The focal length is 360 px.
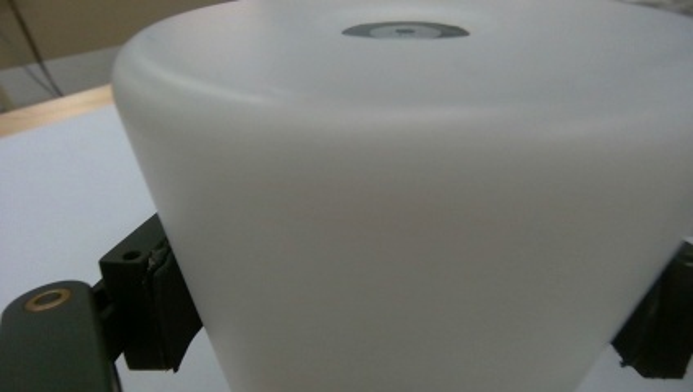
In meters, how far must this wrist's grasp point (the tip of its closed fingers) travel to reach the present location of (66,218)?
0.212

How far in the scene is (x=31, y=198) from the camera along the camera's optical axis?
23.1 centimetres

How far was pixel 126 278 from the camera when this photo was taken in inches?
2.77

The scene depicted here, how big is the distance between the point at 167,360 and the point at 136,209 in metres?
0.178

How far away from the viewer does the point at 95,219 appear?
0.717ft

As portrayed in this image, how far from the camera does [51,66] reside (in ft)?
4.003

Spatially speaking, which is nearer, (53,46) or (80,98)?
(80,98)

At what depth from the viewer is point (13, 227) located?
8.34 inches

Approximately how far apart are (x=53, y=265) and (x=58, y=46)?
1401mm

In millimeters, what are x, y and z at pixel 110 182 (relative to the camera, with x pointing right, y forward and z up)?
(-164, 245, 10)

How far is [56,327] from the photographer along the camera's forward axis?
6.1 centimetres

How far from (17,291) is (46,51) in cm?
139.9

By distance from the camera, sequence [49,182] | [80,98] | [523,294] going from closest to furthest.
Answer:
[523,294] < [49,182] < [80,98]

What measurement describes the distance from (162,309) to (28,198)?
0.762 feet

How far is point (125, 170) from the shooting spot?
25.5cm

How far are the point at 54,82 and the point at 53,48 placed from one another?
4.91 inches

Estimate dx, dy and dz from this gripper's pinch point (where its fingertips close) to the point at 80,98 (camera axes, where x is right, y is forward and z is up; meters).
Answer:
(-0.283, 0.249, 0.108)

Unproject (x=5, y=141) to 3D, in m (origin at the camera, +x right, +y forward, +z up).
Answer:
(-0.267, 0.276, 0.043)

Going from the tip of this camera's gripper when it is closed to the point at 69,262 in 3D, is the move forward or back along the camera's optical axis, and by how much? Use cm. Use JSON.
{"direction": "forward", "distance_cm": 8.1}

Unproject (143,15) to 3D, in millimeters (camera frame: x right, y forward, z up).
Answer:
(-782, 1352, 695)

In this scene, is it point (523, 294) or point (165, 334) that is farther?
point (165, 334)

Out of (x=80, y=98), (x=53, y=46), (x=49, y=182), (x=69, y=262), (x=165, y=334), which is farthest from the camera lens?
(x=53, y=46)

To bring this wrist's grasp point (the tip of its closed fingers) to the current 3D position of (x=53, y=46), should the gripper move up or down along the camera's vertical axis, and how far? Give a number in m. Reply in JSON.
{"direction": "up", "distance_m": 0.511}

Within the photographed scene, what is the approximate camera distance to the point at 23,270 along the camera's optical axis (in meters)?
0.190

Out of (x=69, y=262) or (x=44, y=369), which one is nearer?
(x=44, y=369)

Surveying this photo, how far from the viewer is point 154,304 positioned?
0.238 ft

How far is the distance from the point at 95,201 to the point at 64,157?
0.067 m
